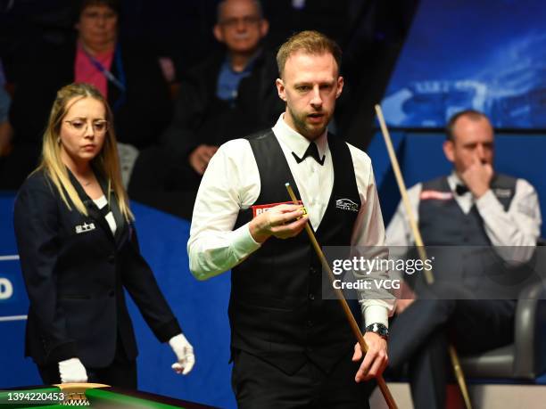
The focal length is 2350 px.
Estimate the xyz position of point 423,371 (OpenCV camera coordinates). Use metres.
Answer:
(0.53, 0.59, 8.35)

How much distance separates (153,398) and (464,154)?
4519 mm

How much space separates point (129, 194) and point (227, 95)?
1295 mm

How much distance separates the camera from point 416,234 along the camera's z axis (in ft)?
31.7

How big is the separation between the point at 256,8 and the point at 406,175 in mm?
1051

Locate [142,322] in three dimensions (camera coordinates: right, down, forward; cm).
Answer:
(-53, 48, 960)

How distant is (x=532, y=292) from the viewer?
29.4ft

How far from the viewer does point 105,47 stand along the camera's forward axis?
1080 centimetres

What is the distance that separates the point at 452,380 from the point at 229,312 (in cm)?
290

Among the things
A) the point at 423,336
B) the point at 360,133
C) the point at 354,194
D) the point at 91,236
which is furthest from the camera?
the point at 360,133

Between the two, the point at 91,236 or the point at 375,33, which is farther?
the point at 375,33

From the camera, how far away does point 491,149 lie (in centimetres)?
1005

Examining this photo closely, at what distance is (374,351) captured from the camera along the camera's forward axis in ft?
18.7

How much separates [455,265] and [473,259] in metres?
0.08

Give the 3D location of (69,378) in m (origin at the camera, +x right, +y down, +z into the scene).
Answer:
(-0.59, 0.50, 6.81)

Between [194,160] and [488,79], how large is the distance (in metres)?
2.02

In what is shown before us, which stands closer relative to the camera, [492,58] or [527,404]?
[527,404]

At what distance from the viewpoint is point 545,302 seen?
896 cm

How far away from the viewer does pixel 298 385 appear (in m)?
5.80

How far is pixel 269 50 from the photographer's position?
36.1ft

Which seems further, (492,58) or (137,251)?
(492,58)

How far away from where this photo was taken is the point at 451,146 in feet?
33.3

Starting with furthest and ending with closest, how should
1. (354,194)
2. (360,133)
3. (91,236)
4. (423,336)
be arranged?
1. (360,133)
2. (423,336)
3. (91,236)
4. (354,194)
